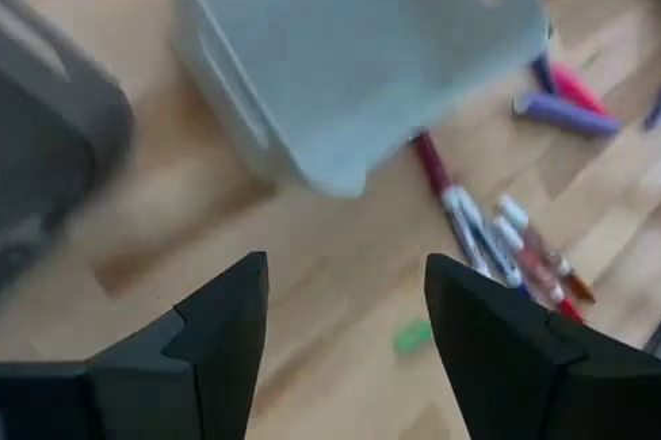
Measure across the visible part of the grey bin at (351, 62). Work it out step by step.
Actual span: about 18.7 cm
Opposite edges: (193, 75), (504, 75)
Span in pixels = 504 - 193 = 311 px
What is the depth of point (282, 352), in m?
0.267
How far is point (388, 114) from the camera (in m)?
0.306
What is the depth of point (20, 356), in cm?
20.9
